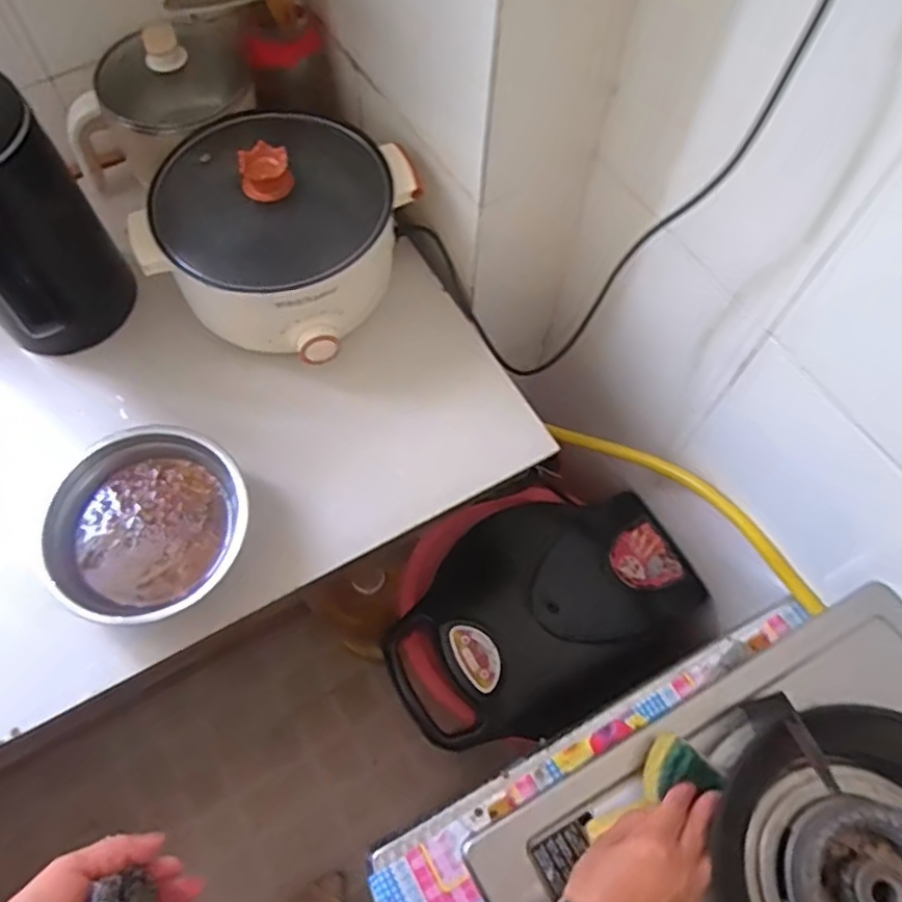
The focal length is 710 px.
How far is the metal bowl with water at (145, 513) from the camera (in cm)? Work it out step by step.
Endpoints: (41, 525), (248, 525)
Physical size ≈ 19.2 cm
Apparent size = 248 - 41 = 207 px
Depth = focal length * physical size / apparent size = 710 * 19.2 / 207 = 65.9 cm
